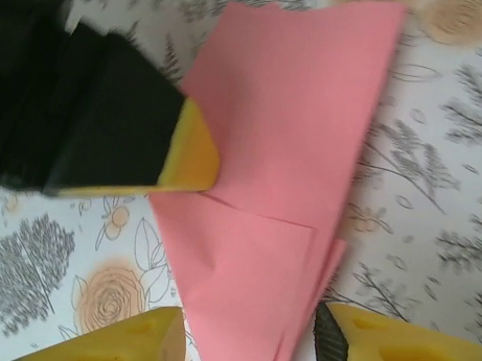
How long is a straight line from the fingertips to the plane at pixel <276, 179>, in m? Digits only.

0.088

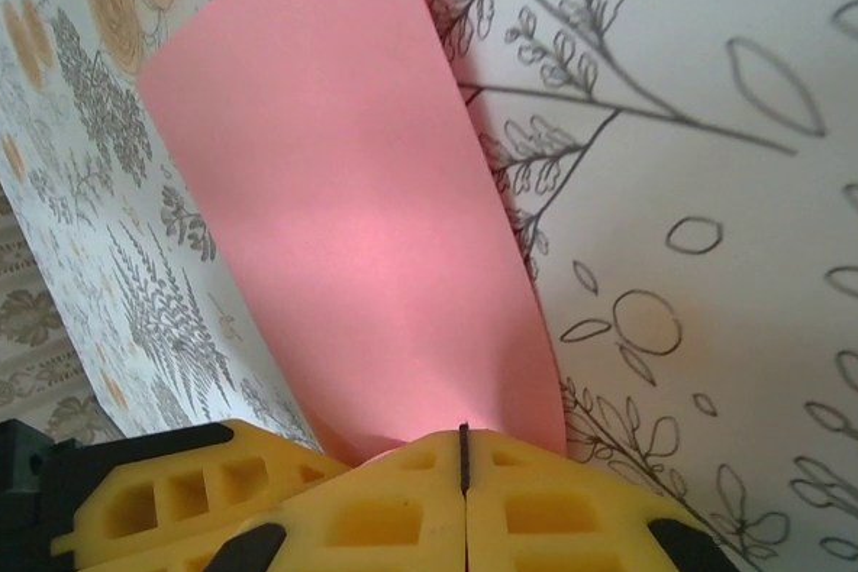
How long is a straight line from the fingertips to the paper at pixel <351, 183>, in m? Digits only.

0.051

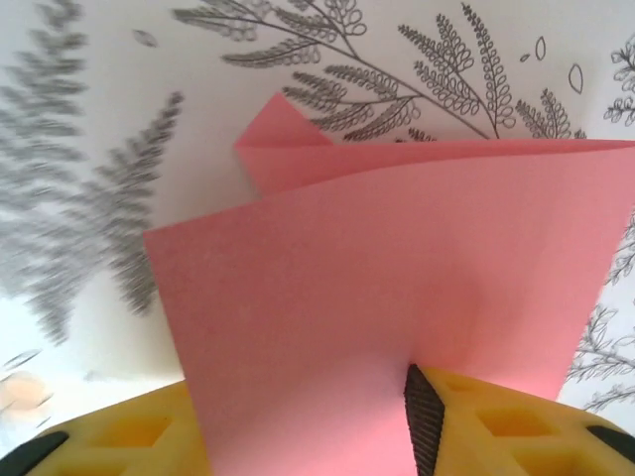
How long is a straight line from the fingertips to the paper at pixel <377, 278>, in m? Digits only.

0.034

